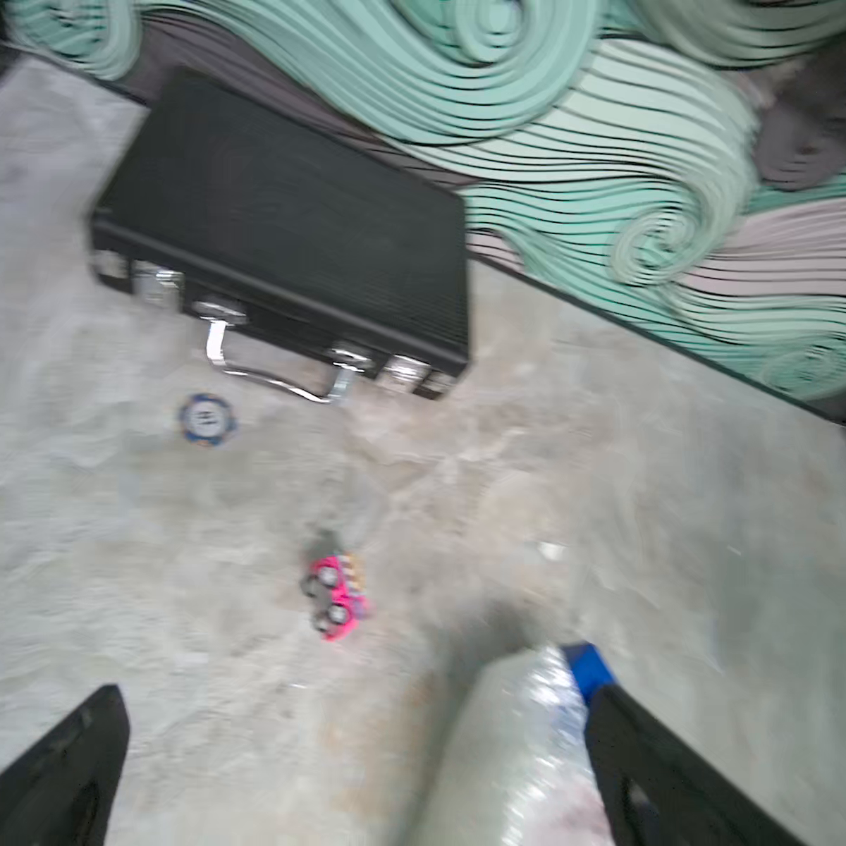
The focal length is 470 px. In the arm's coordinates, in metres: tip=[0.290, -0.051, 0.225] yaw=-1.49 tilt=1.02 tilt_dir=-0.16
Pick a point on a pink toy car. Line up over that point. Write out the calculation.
Pink toy car: at (330, 583)
Going straight down, the gripper lands at: (224, 704)
Offset right in the image ≈ 0.056 m
Offset up in the image ≈ 0.064 m
Image right, in the arm's axes = (cos(yaw), sin(yaw)) = (cos(-1.49), sin(-1.49)) = (0.081, -0.997)
Image up, in the arm's axes = (-sin(yaw), cos(yaw)) = (0.997, 0.081)
Move = offset right × image right + offset up × image up = 0.056 × (0.081, -0.997) + 0.064 × (0.997, 0.081) = (0.068, -0.051) m
New position = tip + move = (0.290, -0.051) + (0.068, -0.051) = (0.358, -0.102) m
Length of the move = √(0.068² + (-0.051)²) = 0.085 m
Lined up before moving (within 0.02 m)? 0.085 ≥ 0.02, so no
